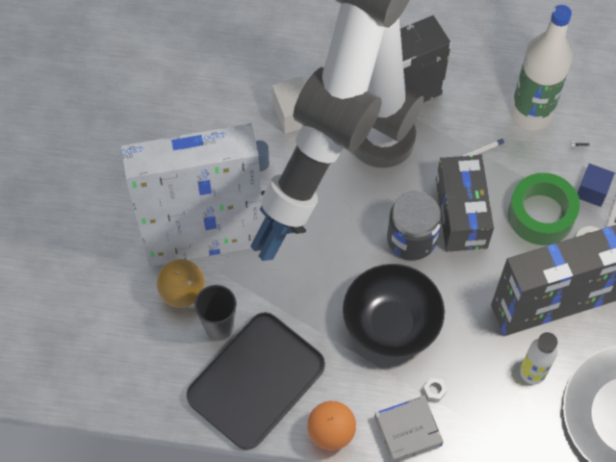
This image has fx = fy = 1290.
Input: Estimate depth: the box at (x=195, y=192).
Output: about 1.95 m
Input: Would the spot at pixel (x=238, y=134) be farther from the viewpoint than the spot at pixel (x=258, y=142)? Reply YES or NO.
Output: NO
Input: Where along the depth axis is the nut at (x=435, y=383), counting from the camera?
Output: about 2.05 m
